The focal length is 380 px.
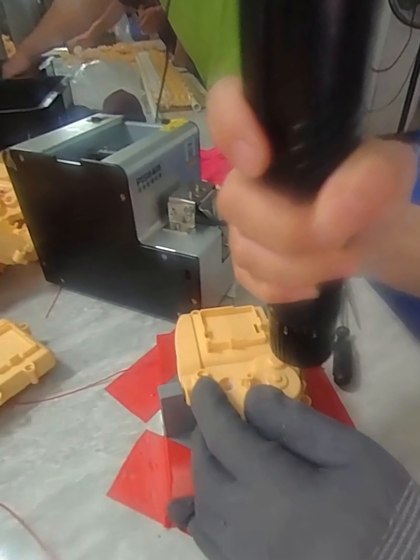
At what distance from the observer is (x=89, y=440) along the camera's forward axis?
25.9cm

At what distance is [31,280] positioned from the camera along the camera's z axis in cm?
40.2

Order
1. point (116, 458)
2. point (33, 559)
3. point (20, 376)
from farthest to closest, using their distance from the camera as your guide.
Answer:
point (20, 376), point (116, 458), point (33, 559)

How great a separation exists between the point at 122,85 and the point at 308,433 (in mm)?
1336

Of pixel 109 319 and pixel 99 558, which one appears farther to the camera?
pixel 109 319

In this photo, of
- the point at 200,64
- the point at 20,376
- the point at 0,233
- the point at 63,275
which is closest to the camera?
the point at 20,376

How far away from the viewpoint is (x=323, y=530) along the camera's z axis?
15.1 cm

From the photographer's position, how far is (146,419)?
0.27m

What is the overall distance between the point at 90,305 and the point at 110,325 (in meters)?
0.04

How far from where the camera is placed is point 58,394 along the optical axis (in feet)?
0.95

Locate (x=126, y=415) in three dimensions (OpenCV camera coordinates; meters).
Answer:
(-0.061, 0.099, 0.275)

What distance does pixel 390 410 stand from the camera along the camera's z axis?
0.894 feet

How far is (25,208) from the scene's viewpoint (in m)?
0.34

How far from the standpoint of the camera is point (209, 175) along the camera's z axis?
2.017 ft

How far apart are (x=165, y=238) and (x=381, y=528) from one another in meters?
0.23

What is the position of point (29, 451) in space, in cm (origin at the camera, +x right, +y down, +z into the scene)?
(-12.3, 11.7, 25.3)

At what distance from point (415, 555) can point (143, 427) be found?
173mm

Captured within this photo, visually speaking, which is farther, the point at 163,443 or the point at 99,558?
the point at 163,443

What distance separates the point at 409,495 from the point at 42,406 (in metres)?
0.24

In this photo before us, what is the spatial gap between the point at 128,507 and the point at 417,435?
0.633 feet

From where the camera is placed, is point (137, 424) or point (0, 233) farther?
point (0, 233)

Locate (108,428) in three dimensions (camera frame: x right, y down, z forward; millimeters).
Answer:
(-72, 106, 266)

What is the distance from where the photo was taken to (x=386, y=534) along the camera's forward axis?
150 mm
